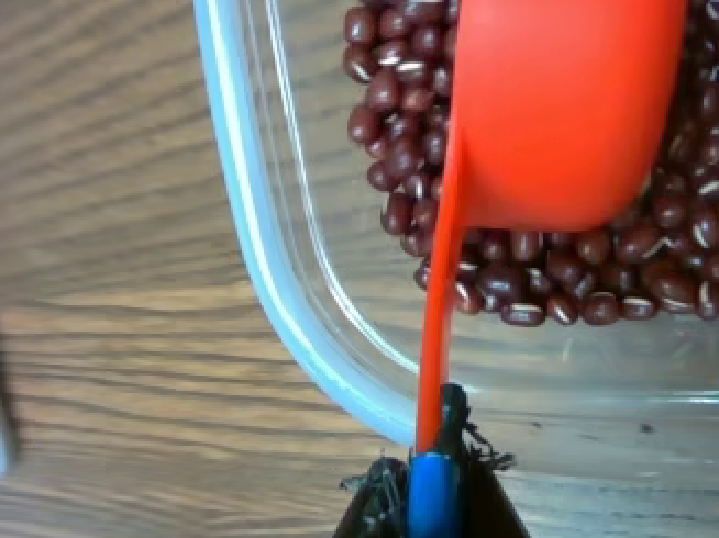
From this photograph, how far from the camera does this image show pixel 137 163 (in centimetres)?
22.7

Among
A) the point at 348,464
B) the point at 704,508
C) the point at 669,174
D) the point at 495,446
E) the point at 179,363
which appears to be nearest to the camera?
the point at 669,174

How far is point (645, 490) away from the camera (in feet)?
0.540

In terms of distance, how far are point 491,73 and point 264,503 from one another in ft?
0.563

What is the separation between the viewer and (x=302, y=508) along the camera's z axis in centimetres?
21.9

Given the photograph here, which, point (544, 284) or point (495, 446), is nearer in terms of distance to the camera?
point (544, 284)

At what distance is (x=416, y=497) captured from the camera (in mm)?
77

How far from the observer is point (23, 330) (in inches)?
10.54

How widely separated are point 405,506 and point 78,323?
0.202 meters

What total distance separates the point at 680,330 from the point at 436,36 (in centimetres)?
8.5

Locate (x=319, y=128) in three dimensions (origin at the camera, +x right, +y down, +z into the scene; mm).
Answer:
(-10, -38, 192)

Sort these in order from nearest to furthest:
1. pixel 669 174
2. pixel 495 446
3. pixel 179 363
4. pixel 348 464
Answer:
pixel 669 174 → pixel 495 446 → pixel 348 464 → pixel 179 363

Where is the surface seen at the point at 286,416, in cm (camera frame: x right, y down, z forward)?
(-2.0, 4.3, 21.5)

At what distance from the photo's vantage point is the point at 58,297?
0.839ft

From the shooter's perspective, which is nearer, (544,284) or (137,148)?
(544,284)

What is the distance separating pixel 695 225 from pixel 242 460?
0.159m

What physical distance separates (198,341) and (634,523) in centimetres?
13.5

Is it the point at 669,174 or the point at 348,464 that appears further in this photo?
the point at 348,464

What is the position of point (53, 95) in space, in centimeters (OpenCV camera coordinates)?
(-9.7, -5.6, 23.9)

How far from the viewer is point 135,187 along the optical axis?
0.229m

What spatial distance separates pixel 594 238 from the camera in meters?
0.125

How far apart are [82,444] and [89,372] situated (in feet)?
0.092

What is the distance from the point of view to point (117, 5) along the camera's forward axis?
0.219 meters
